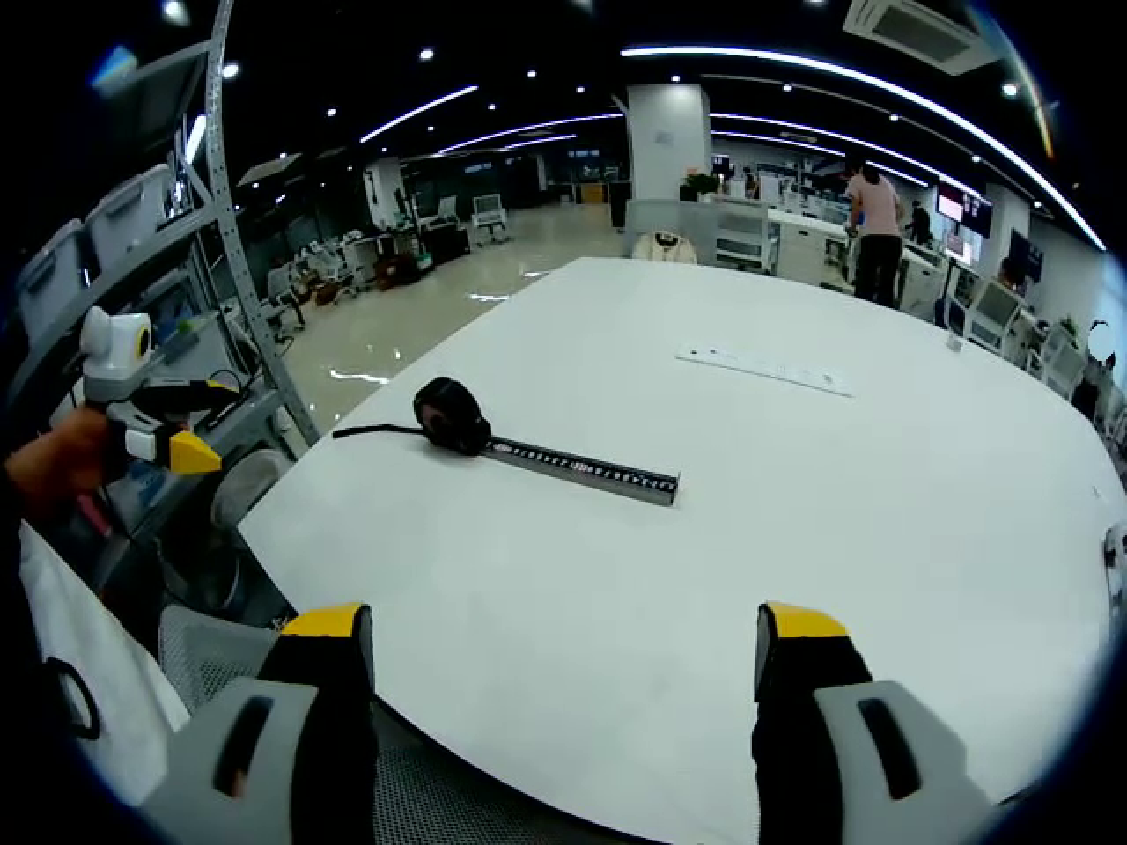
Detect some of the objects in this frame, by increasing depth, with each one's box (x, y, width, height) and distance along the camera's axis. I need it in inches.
1. black tape measure: [333, 377, 345, 128]; 15.7 in
2. white power strip: [676, 345, 176, 51]; 22.2 in
3. white office chair: [622, 199, 98, 67]; 56.2 in
4. white office chair: [717, 201, 60, 72]; 92.5 in
5. green potted plant: [680, 173, 40, 28]; 112.0 in
6. white office chair: [261, 262, 45, 80]; 128.9 in
7. white office chair: [437, 195, 23, 27]; 190.1 in
8. white office chair: [472, 194, 37, 52]; 193.1 in

